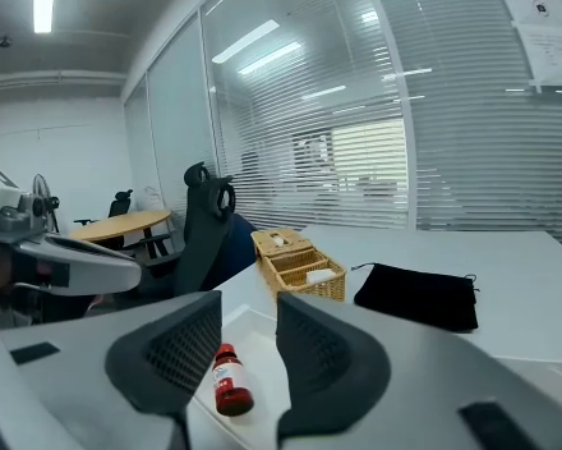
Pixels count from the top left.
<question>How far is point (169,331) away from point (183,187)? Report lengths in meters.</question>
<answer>1.631 m</answer>
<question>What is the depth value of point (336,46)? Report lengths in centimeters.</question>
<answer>59.5 cm</answer>
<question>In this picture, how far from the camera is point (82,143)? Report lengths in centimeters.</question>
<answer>160.3 cm</answer>
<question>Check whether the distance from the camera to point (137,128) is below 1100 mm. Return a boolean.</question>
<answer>False</answer>
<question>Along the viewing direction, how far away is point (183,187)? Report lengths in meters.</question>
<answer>1.460 m</answer>
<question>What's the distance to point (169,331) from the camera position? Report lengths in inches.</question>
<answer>2.5 in</answer>
